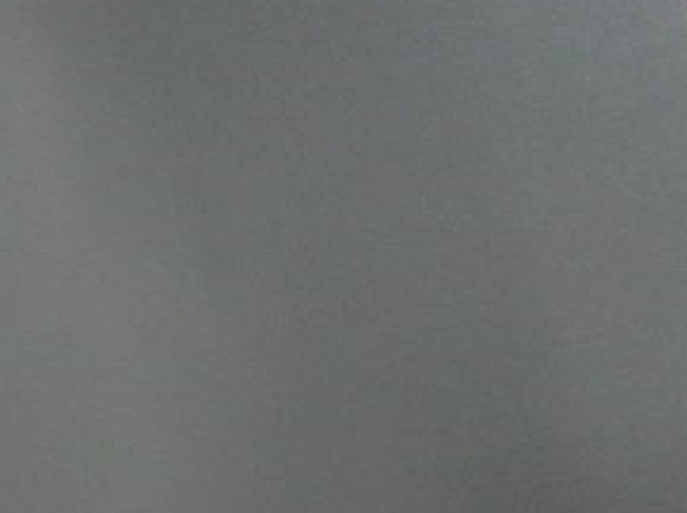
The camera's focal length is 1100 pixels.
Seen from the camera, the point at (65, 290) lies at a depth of 43 cm.
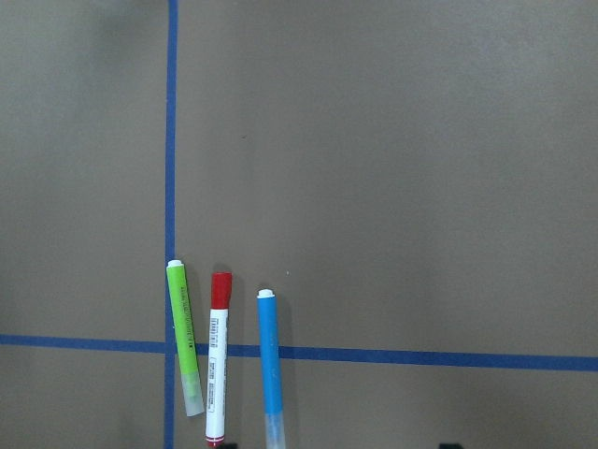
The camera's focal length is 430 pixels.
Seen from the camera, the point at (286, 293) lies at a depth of 36 cm.
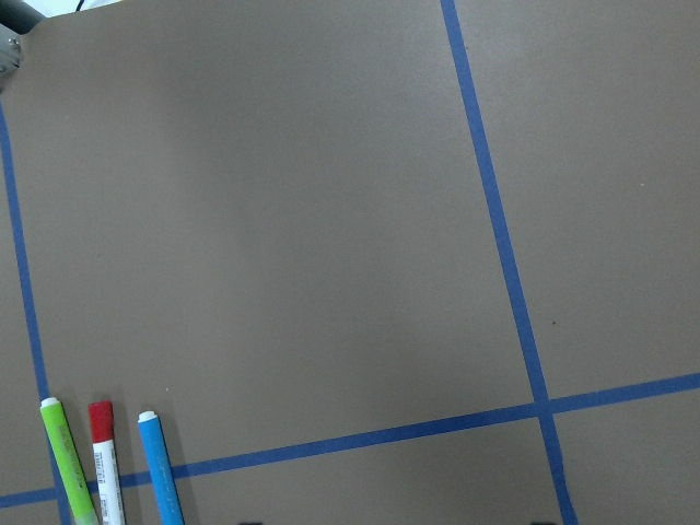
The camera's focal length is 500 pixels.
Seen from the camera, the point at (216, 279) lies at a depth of 41 cm.
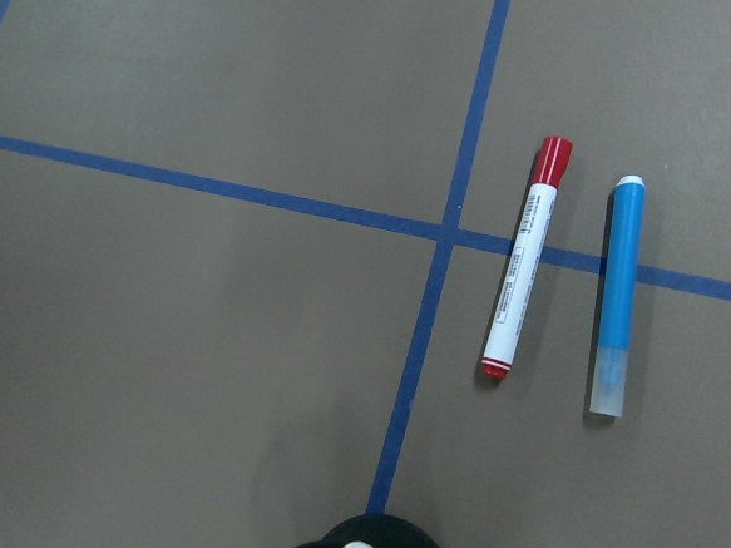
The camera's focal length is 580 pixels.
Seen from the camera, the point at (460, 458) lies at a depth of 31 cm.
